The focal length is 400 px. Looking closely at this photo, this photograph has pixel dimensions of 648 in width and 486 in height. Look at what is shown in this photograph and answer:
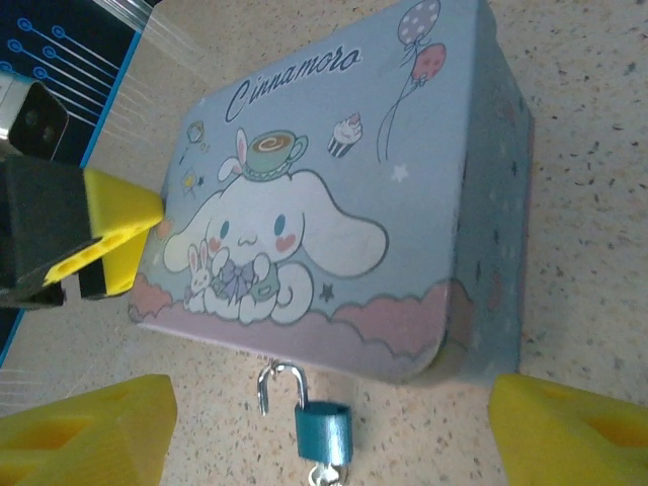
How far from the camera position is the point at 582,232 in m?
0.148

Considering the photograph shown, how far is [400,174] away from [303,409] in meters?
0.118

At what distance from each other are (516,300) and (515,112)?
0.069 m

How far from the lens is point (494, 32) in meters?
0.126

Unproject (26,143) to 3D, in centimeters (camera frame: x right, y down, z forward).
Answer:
(-17.4, -6.1, 22.9)

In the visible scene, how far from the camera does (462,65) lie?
112mm

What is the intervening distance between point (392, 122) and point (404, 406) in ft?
0.392

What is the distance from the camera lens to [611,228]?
0.469 feet

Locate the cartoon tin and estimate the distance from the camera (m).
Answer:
(334, 193), 0.130 m

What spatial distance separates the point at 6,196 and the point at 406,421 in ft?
0.661

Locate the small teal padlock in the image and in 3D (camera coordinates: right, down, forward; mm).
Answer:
(322, 430), at (-1, 78, 168)

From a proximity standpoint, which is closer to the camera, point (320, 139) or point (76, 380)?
point (320, 139)

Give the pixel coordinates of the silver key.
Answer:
[324, 474]

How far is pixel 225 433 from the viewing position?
0.773 feet

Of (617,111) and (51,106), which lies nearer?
(617,111)

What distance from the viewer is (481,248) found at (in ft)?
0.370

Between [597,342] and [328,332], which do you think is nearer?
[328,332]

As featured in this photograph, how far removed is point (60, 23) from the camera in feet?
2.073

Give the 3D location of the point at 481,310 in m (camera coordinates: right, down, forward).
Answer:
(0.045, 0.018, 0.113)

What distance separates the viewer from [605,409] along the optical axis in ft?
0.235
